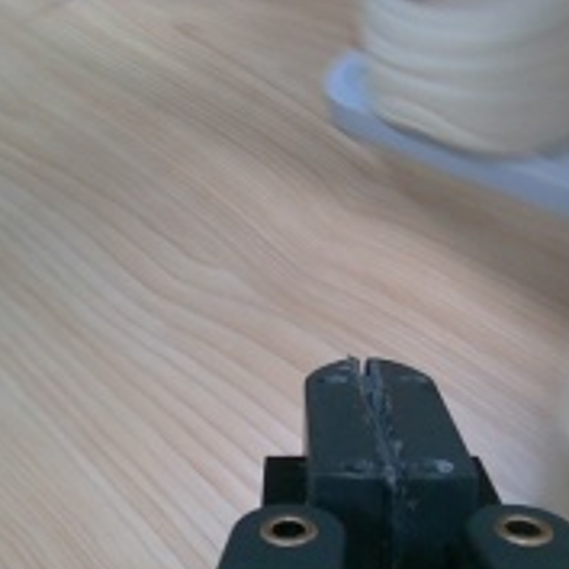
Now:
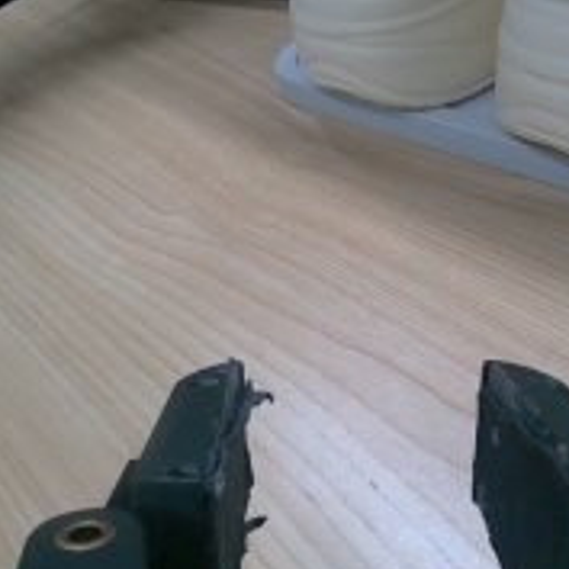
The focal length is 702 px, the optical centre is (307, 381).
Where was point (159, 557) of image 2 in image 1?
on the gripper
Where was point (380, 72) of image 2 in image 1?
[472, 116]
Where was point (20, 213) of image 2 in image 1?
[29, 254]
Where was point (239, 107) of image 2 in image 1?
[281, 132]
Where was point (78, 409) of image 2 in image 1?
[124, 522]
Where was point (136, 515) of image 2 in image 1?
on the gripper
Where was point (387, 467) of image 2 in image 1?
out of view
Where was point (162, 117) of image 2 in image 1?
[189, 139]
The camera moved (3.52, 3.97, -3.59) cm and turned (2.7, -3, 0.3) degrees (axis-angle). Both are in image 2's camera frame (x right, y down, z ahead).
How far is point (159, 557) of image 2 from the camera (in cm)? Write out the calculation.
Match in image 1: it moves with the camera, so can't triangulate
Depth by eye ≈ 7.3 cm
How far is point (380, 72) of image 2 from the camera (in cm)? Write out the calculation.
Match in image 1: (472, 116)
Lens distortion: small
Corrected for the turn = (472, 116) rotated by (-2.7, 3, -0.3) degrees = (507, 149)
Disparity in x = 507 − 380 = 127 px
Pixels from centre = 507 − 307 = 200 px
Depth = (focal length × move right − pixels from centre × move ahead) / disparity = (702 × 3.52 − 200 × (-3.59)) / 127 = (2471.04 − (-718)) / 127 = 3189.04 / 127 = 25.1 cm
